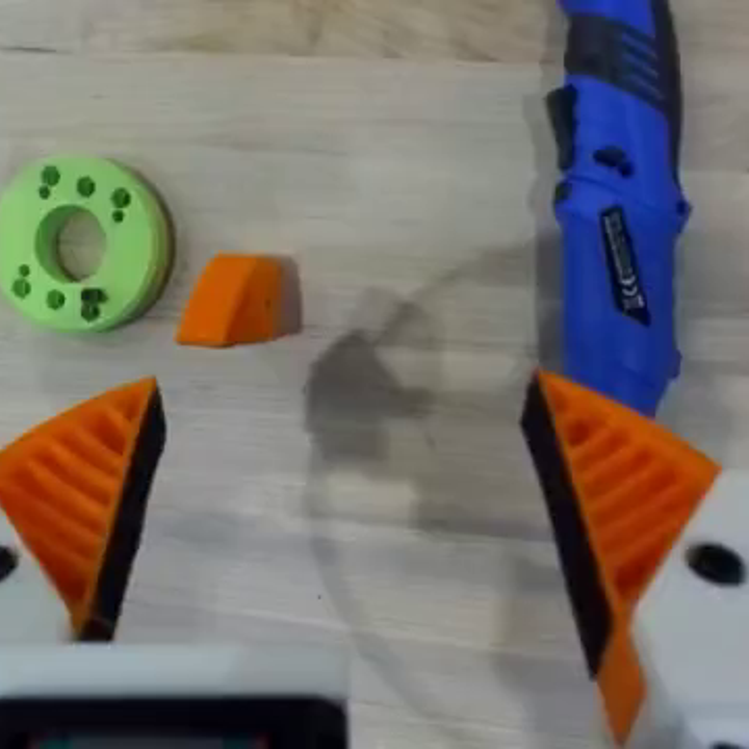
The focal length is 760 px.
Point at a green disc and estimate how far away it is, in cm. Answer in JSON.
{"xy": [65, 186], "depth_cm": 36.8}
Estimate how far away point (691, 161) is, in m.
0.342
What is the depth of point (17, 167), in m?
0.394
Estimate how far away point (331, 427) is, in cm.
37.6
